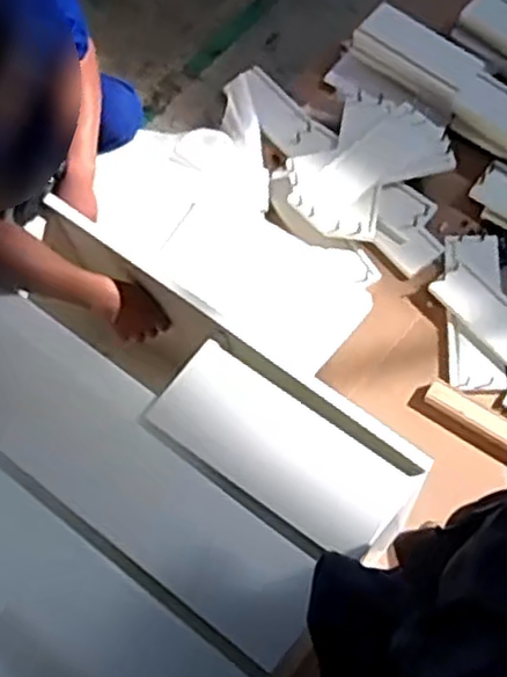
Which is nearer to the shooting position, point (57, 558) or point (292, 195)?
point (57, 558)

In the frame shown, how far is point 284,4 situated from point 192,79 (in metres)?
0.282

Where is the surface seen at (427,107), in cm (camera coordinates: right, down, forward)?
(38.2, -49.6, 178.7)

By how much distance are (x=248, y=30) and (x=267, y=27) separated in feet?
0.162

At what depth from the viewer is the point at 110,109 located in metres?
1.533

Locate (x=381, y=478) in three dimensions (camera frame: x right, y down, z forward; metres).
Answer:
(0.181, 0.197, 1.086)

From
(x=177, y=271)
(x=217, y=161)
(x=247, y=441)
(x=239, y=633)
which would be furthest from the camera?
(x=217, y=161)

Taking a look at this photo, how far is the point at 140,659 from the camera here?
120.1 centimetres

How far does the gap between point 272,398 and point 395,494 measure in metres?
0.226

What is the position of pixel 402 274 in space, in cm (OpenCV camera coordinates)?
(32.0, -13.3, 170.7)

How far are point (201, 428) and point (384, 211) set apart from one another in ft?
2.614

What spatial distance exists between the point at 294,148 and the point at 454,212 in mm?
385

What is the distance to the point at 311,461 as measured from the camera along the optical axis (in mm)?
1112

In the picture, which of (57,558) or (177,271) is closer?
(57,558)

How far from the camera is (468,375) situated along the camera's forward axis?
1564mm

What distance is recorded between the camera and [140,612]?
124.0cm

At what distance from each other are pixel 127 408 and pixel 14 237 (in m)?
0.341

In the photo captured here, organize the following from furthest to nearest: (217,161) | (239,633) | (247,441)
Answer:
(217,161) > (247,441) > (239,633)

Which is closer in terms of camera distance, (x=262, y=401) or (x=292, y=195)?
(x=262, y=401)

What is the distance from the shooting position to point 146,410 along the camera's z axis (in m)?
1.142

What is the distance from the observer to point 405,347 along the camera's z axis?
160.4 cm

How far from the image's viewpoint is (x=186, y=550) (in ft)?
3.451

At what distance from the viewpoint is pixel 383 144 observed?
5.717 feet
